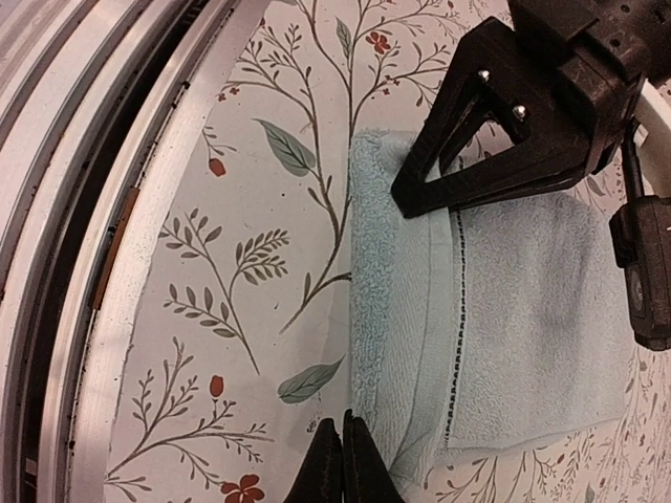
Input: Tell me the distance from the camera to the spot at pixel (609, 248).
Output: 232 millimetres
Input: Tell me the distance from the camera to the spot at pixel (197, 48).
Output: 146 millimetres
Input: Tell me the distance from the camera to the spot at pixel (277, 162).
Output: 149 millimetres
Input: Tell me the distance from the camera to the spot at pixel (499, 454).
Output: 172 millimetres
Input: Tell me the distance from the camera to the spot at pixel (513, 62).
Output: 109 millimetres
